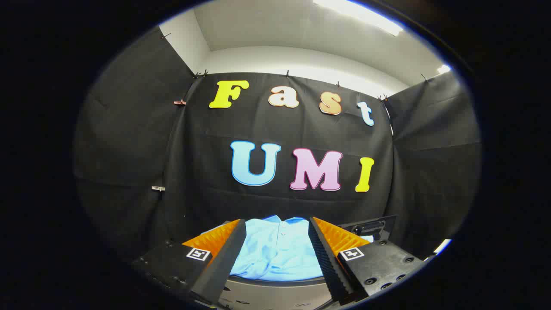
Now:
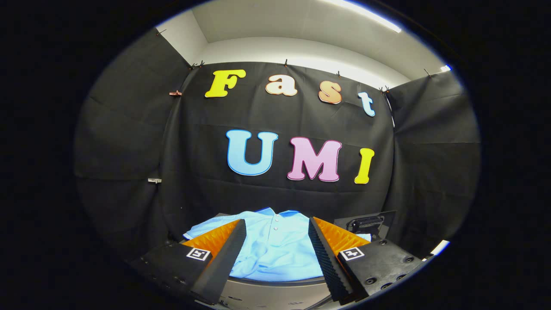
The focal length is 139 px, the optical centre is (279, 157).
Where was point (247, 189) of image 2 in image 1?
[251, 199]
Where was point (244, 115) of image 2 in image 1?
[248, 126]
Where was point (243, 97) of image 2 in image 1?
[247, 108]
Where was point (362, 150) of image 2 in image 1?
[362, 160]
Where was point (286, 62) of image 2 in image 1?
[287, 73]
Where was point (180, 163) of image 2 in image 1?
[184, 172]
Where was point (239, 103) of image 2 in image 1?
[242, 114]
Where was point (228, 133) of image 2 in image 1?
[232, 144]
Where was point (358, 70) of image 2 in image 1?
[357, 80]
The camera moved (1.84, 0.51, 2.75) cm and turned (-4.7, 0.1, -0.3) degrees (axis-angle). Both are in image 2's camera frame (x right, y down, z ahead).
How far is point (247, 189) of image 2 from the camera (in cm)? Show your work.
Match in image 1: (251, 199)
Lens distortion: too large to triangulate
Depth by eye ≈ 85.8 cm
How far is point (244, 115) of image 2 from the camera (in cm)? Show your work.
Match in image 1: (248, 126)
Lens distortion: too large to triangulate
Depth by eye ≈ 89.4 cm
